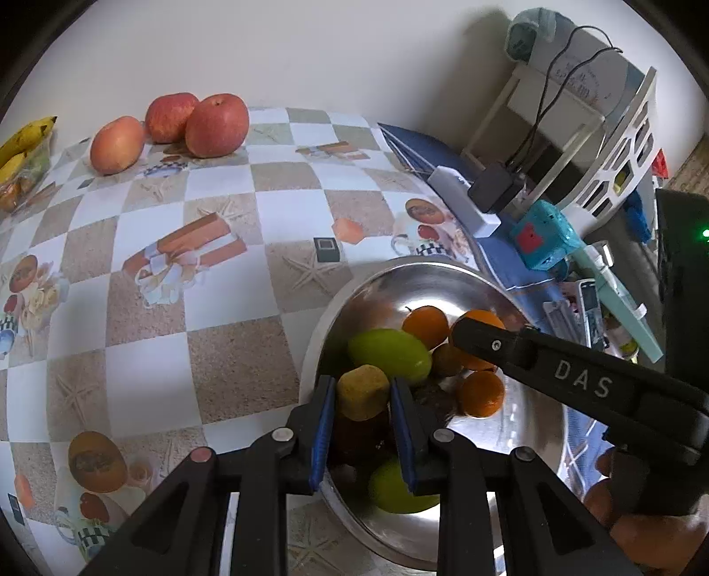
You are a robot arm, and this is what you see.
1. Compute the depth of pixel 452,118 in camera coordinates. Roughly is fine.
46 cm
2. Which has the lower depth value, pixel 523,204 or pixel 366,525?
pixel 366,525
3. Please report the distance between the lens and pixel 200,434. Roughly is fine.
13 cm
4. Measure the straight-line distance from pixel 452,118 to pixel 392,448. Roughly is fine.
62 cm
5. How far back from the lens is pixel 366,506? Roughly is fine.
13 cm
6. Along the viewing direction, how far away is pixel 392,448? Roughly is fine.
14 cm
7. How long would a straight line from pixel 366,506 to pixel 366,525 be? Roughly is fine.
2 cm
8. Taking depth into account, what's the distance between pixel 523,204 and pixel 200,434? Roughly is fine.
62 cm
